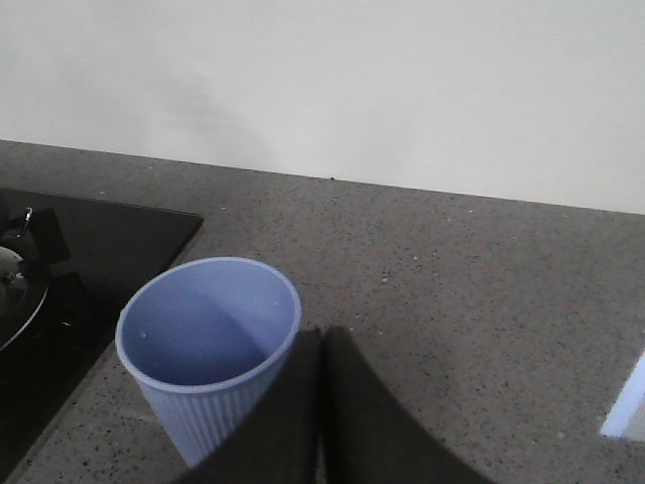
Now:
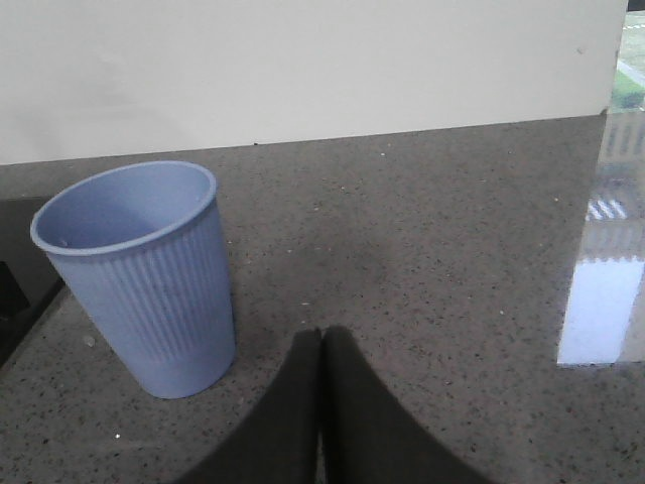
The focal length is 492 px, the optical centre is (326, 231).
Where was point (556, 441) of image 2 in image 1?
out of view
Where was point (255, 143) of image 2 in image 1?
[331, 178]
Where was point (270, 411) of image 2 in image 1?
on the gripper
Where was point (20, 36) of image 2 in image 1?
[122, 36]
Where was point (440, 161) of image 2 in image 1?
[523, 247]
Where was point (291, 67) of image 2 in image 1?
[385, 114]
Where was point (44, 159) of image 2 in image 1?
[126, 152]
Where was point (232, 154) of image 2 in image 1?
[307, 187]
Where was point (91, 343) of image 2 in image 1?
hidden
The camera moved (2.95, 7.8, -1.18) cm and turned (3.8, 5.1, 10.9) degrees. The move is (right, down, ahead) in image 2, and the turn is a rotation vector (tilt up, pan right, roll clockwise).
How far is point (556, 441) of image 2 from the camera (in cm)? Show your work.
Same point in image 1: out of view, so can't triangulate
Depth: about 22.1 cm
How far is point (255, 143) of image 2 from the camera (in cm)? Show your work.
Same point in image 1: (331, 178)
Lens distortion: small
Without the rotation = (331, 178) rotated by (-3.8, -5.1, -10.9) degrees = (280, 215)
Shift in y = 215 - 143 = 72 px
Pixels from centre = 215 - 231 = -16 px
Depth = (focal length * move down - pixels from centre * move ahead) / shift = (492 * 7.8 - (-16) * (-1.18)) / 72 = (3837.6 - 18.88) / 72 = 3818.72 / 72 = 53.0 cm
